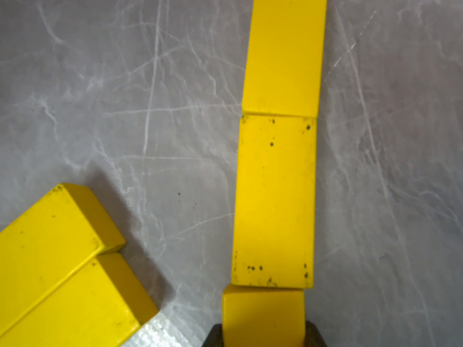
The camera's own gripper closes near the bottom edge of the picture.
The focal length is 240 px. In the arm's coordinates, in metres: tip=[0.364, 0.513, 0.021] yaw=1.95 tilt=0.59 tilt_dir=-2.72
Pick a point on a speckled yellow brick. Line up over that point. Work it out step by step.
Speckled yellow brick: pixel (274, 199)
Where the gripper would land: (266, 337)
Offset right in the image ~ 0.003 m
Offset up in the image ~ 0.051 m
Image right, in the arm's axes = (cos(yaw), sin(yaw)) = (cos(1.95), sin(1.95)) = (-0.370, 0.929)
Image up, in the arm's axes = (-sin(yaw), cos(yaw)) = (-0.929, -0.370)
Move = offset right * image right + offset up * image up = 0.003 * (-0.370, 0.929) + 0.051 * (-0.929, -0.370) = (-0.048, -0.016) m
Target = tip + move = (0.364, 0.513) + (-0.048, -0.016) = (0.316, 0.497) m
Distance to move = sqrt((-0.048)**2 + (-0.016)**2) = 0.051 m
Lined up to begin with (within 0.02 m)? 0.051 >= 0.02, so no
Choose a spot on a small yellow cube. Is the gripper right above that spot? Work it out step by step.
Small yellow cube: pixel (264, 325)
Where the gripper would land: (266, 337)
Offset right in the image ~ 0.000 m
Offset up in the image ~ 0.008 m
Image right, in the arm's axes = (cos(yaw), sin(yaw)) = (cos(1.95), sin(1.95)) = (-0.370, 0.929)
Image up, in the arm's axes = (-sin(yaw), cos(yaw)) = (-0.929, -0.370)
Move = offset right * image right + offset up * image up = 0.000 * (-0.370, 0.929) + 0.008 * (-0.929, -0.370) = (-0.007, -0.003) m
Target = tip + move = (0.364, 0.513) + (-0.007, -0.003) = (0.357, 0.510) m
Distance to move = sqrt((-0.007)**2 + (-0.003)**2) = 0.008 m
Lined up (within 0.02 m)? 0.008 < 0.02, so yes
